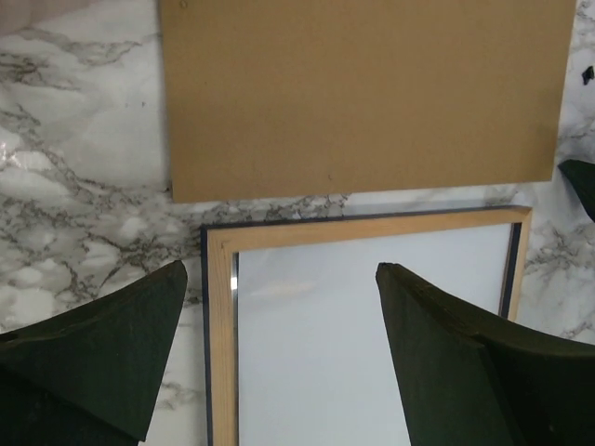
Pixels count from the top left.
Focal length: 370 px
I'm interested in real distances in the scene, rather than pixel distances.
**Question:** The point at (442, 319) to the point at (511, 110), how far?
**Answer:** about 34.8 centimeters

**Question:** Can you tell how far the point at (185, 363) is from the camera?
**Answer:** about 25.2 centimeters

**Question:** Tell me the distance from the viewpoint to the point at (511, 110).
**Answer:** about 35.6 centimeters

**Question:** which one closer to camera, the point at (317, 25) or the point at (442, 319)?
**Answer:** the point at (442, 319)

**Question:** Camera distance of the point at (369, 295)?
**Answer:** about 31.8 centimeters

